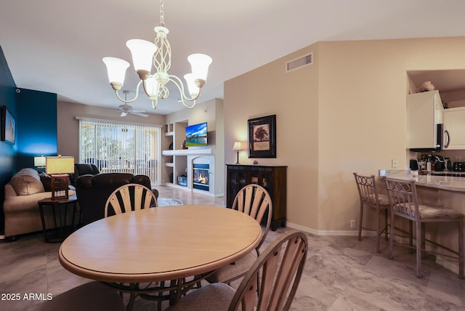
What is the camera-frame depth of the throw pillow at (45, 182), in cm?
329.9
